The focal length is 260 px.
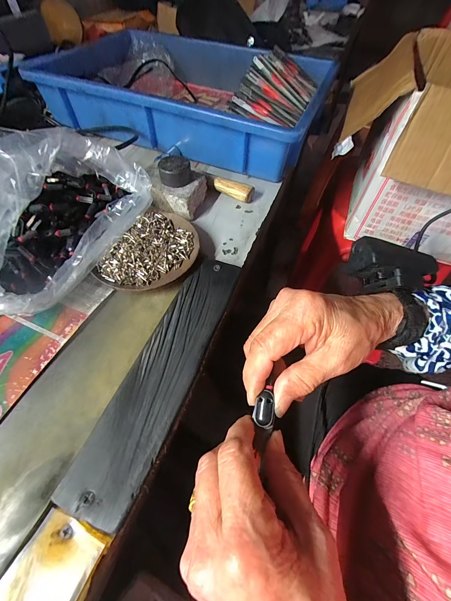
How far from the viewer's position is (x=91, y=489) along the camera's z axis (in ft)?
0.550

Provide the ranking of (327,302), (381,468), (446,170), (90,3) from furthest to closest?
(90,3), (446,170), (381,468), (327,302)

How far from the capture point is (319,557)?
4.74 inches

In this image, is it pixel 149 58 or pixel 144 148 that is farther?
pixel 149 58

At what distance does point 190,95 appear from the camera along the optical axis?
0.516 m

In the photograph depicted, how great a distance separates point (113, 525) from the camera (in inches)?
6.28

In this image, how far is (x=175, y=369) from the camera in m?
0.214

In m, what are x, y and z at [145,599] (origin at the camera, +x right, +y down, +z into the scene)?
(-0.161, 0.601, 0.524)

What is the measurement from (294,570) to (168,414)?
4.53 inches

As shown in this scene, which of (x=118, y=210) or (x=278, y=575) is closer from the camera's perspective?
(x=278, y=575)

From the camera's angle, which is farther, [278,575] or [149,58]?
[149,58]

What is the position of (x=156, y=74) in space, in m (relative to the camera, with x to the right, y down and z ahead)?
(-0.137, -0.452, 0.522)

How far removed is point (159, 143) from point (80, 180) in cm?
15.0

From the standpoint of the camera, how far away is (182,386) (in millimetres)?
208

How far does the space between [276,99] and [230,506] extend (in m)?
0.487

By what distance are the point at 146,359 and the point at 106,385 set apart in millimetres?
38

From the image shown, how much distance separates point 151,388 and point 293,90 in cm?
47.6

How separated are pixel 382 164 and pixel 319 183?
78.8 centimetres

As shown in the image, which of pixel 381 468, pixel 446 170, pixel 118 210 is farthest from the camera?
pixel 446 170

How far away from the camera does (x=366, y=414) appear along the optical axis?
293 mm

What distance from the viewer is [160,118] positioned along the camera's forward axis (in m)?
0.360

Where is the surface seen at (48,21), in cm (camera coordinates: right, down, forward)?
(-33.4, -52.6, 49.1)

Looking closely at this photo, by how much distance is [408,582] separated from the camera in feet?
0.511
